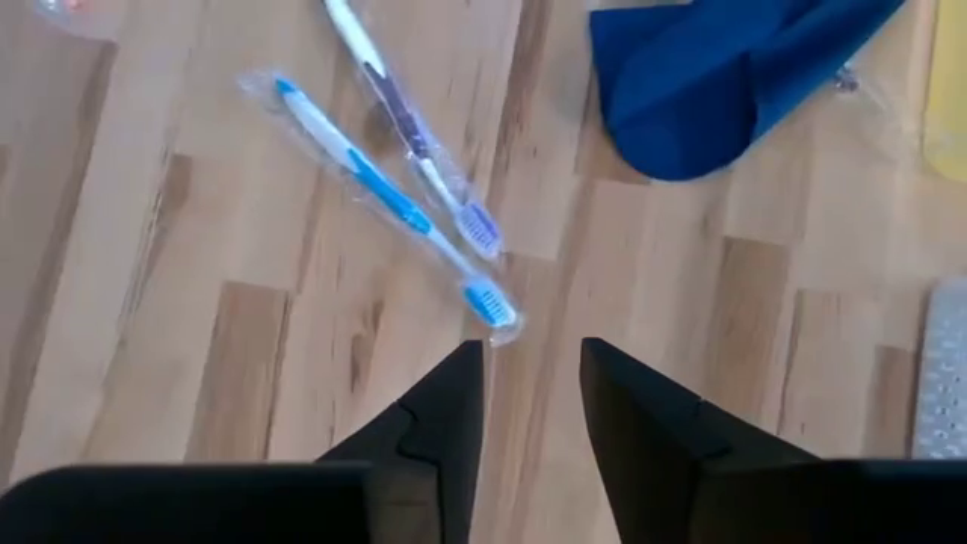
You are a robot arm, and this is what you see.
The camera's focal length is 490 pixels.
Would the gripper still be short of the purple-bristled toothbrush after advancing 7cm in the direction it points?
Yes.
